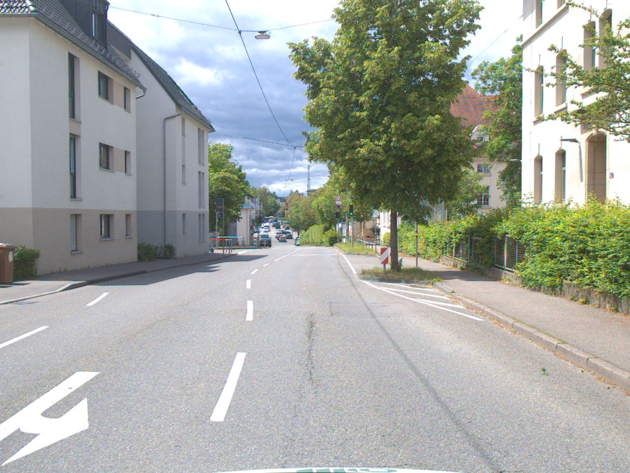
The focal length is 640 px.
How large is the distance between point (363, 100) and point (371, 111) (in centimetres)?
53

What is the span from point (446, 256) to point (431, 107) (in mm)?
8728

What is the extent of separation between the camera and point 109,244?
27.4 m

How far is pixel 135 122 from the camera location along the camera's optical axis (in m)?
31.1

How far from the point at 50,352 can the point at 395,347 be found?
4.50 meters

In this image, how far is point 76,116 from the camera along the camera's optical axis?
79.8 ft

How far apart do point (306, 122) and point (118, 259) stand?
12.4m

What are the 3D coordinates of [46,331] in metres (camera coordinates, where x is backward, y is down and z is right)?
(-9.61, 1.37, -4.06)

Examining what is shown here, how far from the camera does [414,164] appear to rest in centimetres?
2089

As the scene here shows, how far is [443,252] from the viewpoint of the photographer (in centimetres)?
2843

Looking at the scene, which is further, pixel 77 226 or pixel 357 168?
pixel 77 226

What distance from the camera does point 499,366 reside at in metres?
7.44

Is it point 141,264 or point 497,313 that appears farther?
point 141,264

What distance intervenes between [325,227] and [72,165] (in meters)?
53.0

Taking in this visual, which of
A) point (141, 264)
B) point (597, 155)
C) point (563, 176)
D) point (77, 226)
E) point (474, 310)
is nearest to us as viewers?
point (474, 310)

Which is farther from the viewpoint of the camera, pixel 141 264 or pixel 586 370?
pixel 141 264

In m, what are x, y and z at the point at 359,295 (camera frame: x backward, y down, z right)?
(-15.77, 1.39, 1.11)

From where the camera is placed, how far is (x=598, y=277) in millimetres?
11817

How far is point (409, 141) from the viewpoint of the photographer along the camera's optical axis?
19595 mm

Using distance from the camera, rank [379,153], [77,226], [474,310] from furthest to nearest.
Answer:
1. [77,226]
2. [379,153]
3. [474,310]

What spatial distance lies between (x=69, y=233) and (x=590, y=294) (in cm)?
1806

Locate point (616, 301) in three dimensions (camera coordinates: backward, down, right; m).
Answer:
(-11.11, 1.09, 5.27)

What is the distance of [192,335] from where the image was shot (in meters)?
9.47
